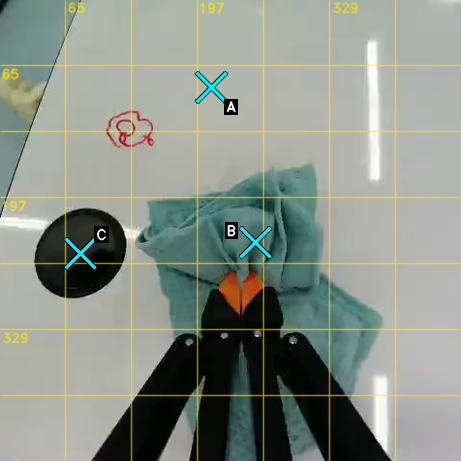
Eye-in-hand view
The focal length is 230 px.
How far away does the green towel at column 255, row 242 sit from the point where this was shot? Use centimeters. About 16.5 centimeters.
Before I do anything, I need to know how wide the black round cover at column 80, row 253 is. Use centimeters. About 9.1 centimeters.
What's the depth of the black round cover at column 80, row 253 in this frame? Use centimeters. About 22.6 centimeters.
